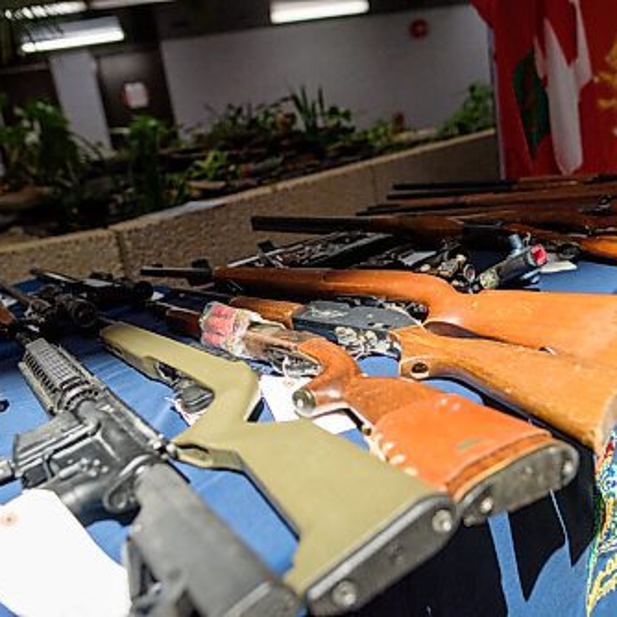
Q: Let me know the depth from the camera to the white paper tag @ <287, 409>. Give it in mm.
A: ~1116 mm
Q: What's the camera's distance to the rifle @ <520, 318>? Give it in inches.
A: ~44.3 in
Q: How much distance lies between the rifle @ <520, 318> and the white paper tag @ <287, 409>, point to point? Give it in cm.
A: ~34.5 cm
